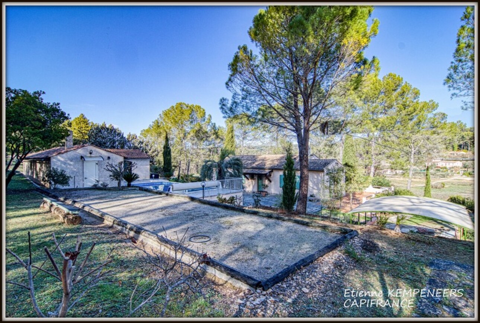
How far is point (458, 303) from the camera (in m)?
3.070
